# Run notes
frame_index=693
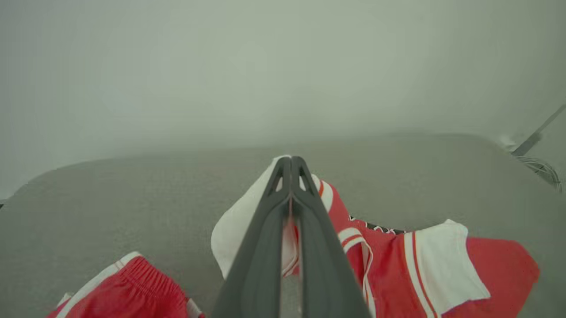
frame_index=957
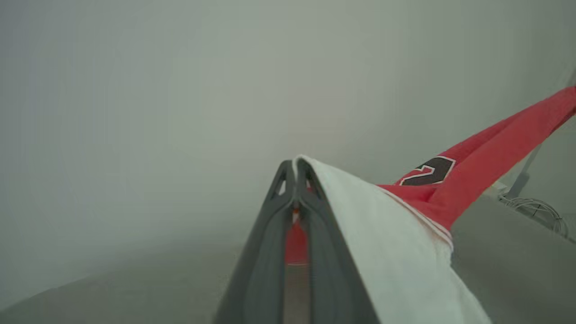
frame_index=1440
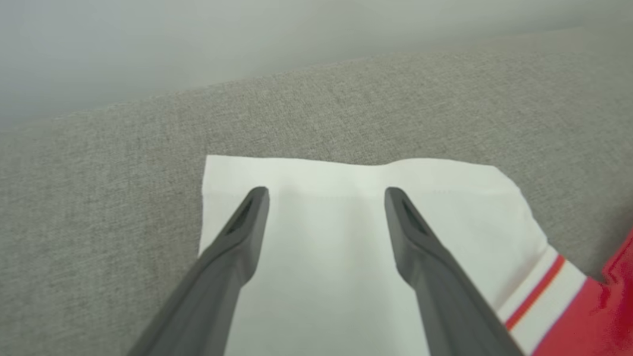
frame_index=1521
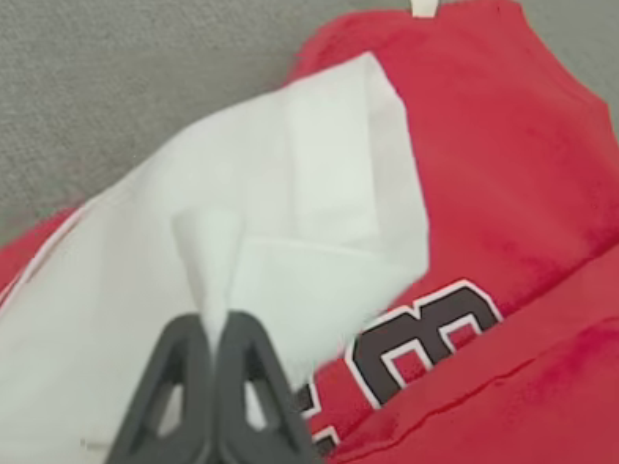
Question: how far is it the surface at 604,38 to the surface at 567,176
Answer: 132 mm

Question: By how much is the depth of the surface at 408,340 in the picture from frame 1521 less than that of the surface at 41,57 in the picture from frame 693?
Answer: 47 mm

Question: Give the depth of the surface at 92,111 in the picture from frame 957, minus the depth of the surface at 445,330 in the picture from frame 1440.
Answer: 215 mm

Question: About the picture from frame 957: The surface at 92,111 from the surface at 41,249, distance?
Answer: 243 mm

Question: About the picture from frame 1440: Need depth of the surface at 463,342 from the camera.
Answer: 62 mm

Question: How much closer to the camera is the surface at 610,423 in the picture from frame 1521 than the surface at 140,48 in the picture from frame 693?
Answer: 73 mm

